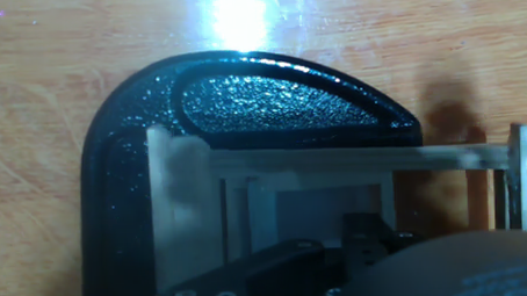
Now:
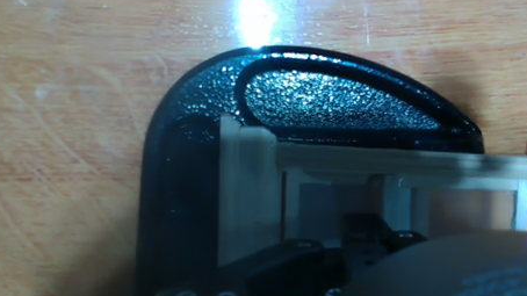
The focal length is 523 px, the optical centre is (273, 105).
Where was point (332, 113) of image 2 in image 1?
[272, 115]
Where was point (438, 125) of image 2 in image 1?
[377, 120]
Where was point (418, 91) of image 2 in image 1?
[355, 87]
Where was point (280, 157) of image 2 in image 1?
[214, 165]
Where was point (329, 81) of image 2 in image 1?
[266, 84]
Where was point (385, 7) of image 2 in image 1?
[321, 5]
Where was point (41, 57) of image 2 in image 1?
out of view
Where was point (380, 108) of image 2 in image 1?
[319, 107]
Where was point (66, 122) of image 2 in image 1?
[4, 142]
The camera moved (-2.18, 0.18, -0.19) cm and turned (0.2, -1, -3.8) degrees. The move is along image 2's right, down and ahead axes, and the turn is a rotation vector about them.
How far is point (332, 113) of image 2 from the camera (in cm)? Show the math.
In image 1: (272, 115)
Lens distortion: small
With the camera's turn undone = (272, 115) rotated by (-0.2, 1, 3.8) degrees = (280, 117)
Parallax in x = 280 - 332 = -52 px
Pixels from centre = 280 - 273 = 7 px
Depth = (focal length * move right - pixels from centre * move ahead) / parallax = (523 * (-2.18) - 7 * (-0.19)) / (-52) = (-1140.14 - (-1.33)) / (-52) = -1138.81 / (-52) = 21.9 cm
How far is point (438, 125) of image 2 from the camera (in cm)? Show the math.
In image 1: (377, 120)
Lens distortion: small
With the camera's turn undone = (377, 120) rotated by (-0.2, 1, 3.8) degrees = (385, 129)
Parallax in x = 385 - 438 = -53 px
Pixels from centre = 385 - 273 = 112 px
Depth = (focal length * move right - pixels from centre * move ahead) / parallax = (523 * (-2.18) - 112 * (-0.19)) / (-53) = (-1140.14 - (-21.28)) / (-53) = -1118.86 / (-53) = 21.1 cm
